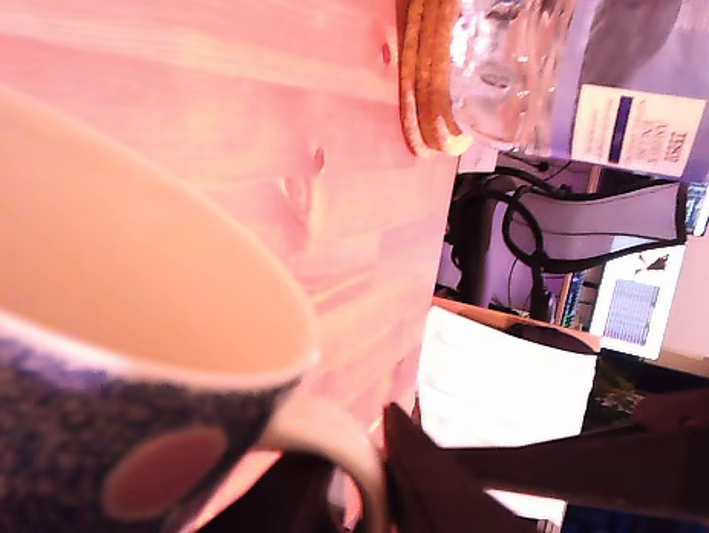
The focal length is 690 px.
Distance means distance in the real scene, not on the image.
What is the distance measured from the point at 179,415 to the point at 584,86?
42.6 cm

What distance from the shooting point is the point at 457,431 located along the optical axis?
4.205 ft

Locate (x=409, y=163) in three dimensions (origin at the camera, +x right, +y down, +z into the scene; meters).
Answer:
(0.044, -0.083, 0.556)

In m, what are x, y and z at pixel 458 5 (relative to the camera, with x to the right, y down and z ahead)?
(0.070, -0.176, 0.473)

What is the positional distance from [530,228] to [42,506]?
2.695m

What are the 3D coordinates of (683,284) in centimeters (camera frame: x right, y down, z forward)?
(184.0, 10.0, 391.9)

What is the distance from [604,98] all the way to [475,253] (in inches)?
89.53

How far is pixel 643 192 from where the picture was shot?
2.541 meters

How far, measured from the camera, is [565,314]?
3747 mm

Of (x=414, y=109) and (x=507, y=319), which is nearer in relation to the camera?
(x=414, y=109)

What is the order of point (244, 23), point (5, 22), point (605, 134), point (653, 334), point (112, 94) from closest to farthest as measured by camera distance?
1. point (5, 22)
2. point (112, 94)
3. point (244, 23)
4. point (605, 134)
5. point (653, 334)

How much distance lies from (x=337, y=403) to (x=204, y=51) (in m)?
0.317

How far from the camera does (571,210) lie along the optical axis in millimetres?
2700

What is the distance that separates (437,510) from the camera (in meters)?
0.090

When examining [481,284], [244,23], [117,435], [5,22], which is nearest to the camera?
[117,435]

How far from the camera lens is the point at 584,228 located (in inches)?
106.40

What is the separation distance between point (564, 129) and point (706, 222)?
3767 millimetres

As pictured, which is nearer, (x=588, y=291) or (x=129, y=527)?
(x=129, y=527)

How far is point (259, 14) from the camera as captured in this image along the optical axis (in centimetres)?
30.7

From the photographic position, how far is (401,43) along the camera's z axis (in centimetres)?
47.7

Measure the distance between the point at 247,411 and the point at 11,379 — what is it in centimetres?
2.8

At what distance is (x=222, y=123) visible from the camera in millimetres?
299

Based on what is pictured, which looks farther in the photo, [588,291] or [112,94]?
[588,291]
